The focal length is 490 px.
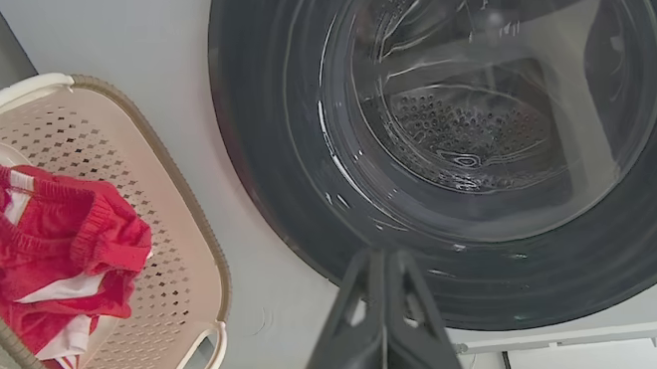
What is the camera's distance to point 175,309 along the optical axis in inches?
20.58

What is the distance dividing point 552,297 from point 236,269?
0.336m

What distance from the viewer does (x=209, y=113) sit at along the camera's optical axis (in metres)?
0.476

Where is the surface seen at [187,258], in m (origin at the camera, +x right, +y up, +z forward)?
(-0.146, -0.079, 0.530)

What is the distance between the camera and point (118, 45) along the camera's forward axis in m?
0.464

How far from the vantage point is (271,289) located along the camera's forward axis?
0.560 m

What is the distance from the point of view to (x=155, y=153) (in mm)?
484

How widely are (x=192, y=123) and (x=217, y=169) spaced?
4.9 centimetres

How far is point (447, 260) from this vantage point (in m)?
0.466

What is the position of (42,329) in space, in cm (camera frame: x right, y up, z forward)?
(-24.2, -12.4, 43.6)

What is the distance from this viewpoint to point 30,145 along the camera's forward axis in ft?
1.526

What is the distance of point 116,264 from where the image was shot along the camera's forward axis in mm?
399

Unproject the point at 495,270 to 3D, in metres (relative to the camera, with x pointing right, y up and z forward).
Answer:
(0.162, -0.084, 0.455)

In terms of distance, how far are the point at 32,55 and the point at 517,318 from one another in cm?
51.6

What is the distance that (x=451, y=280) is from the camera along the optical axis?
1.526 ft
